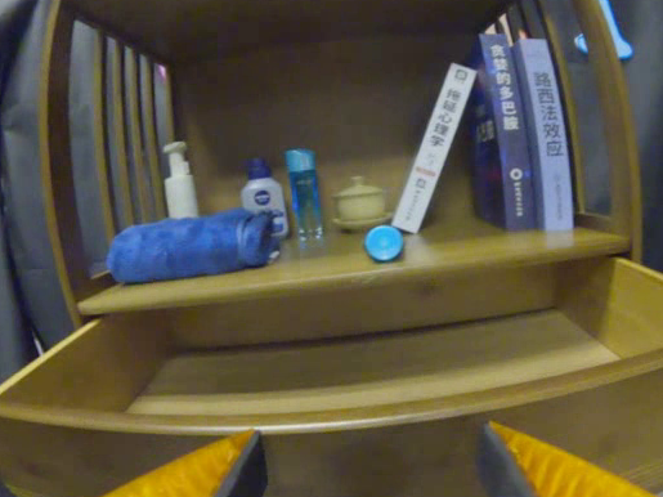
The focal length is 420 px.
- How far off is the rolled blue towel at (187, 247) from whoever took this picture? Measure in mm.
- It's roughly 396 millimeters from the lens.
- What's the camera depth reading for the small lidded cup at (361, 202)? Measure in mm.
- About 568 millimeters.
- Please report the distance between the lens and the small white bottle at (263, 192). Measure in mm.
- 601 millimeters, roughly.
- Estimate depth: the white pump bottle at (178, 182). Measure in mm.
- That's 573 millimeters.
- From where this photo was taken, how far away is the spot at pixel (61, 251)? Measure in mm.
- I'd say 333 millimeters.
